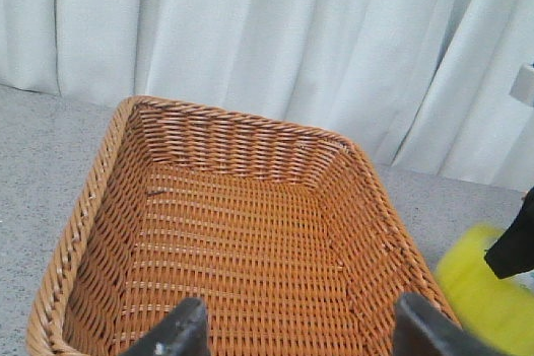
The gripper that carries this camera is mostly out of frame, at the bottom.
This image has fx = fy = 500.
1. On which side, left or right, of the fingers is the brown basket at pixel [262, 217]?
Left
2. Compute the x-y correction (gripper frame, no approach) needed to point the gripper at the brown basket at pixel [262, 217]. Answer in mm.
Left: 30 millimeters; down: 93 millimeters
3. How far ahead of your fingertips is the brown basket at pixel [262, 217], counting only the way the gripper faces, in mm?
330 millimeters
